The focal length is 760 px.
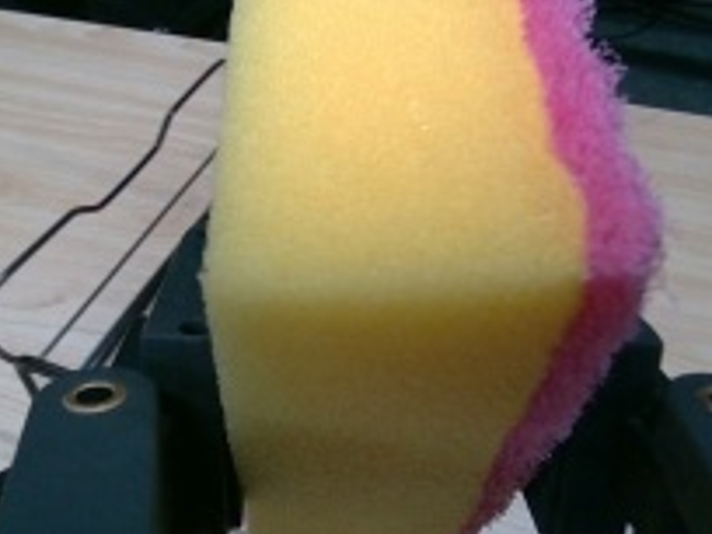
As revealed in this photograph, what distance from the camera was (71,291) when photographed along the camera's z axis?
0.344 m

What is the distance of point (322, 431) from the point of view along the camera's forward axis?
62 millimetres

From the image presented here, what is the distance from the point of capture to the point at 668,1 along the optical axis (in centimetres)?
189.5

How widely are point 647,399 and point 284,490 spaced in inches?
1.48

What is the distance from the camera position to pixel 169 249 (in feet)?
1.192

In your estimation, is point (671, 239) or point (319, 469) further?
point (671, 239)

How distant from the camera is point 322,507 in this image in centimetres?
7.4

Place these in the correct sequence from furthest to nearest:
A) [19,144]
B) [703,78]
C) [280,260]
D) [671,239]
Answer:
[703,78] → [19,144] → [671,239] → [280,260]

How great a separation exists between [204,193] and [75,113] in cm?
12.0

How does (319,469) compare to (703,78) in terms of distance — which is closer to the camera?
(319,469)

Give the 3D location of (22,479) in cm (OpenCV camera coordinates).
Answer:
(-2.7, 1.7, 5.9)

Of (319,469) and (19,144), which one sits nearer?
(319,469)

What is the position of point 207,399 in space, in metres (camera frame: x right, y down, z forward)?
(-0.015, 0.013, 0.076)

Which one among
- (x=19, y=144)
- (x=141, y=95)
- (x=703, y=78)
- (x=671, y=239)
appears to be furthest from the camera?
(x=703, y=78)

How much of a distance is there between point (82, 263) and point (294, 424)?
12.71 inches

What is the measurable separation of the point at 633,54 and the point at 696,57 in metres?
0.133

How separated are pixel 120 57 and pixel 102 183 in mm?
135

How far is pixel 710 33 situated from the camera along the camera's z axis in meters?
1.787

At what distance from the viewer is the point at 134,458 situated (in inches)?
2.46

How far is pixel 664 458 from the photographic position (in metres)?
0.073

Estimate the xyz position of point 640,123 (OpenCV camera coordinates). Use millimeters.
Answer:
(158, -80, 432)

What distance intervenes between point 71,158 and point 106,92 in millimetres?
69

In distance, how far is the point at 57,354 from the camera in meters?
0.317
